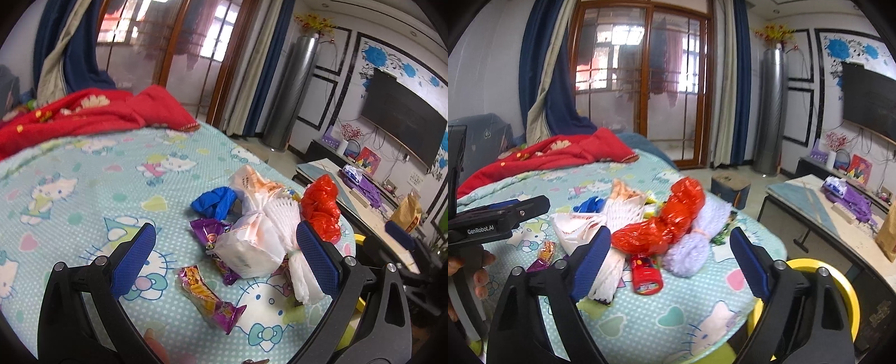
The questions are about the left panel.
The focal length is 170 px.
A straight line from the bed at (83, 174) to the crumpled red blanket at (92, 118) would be 18.9 centimetres long.
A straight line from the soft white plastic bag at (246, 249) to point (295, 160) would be 244.8 centimetres long.
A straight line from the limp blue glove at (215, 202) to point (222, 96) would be 211.9 centimetres long.
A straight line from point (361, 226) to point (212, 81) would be 205.9 centimetres long.
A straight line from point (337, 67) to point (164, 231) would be 278.0 centimetres long.
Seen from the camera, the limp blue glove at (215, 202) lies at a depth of 21.7 centimetres.
